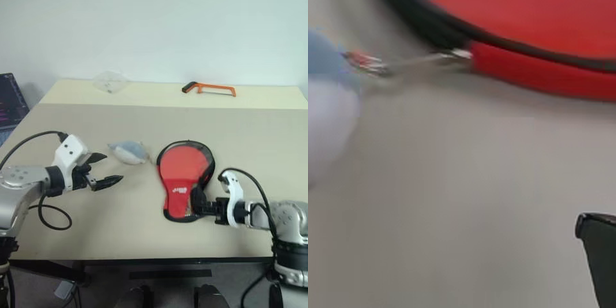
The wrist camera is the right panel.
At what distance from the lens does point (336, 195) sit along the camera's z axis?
180mm

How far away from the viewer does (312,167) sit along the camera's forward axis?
16.8 cm

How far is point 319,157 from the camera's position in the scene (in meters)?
0.167

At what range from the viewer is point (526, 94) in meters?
0.207

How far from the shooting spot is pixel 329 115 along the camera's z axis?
16.4cm

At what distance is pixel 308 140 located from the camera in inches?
6.29
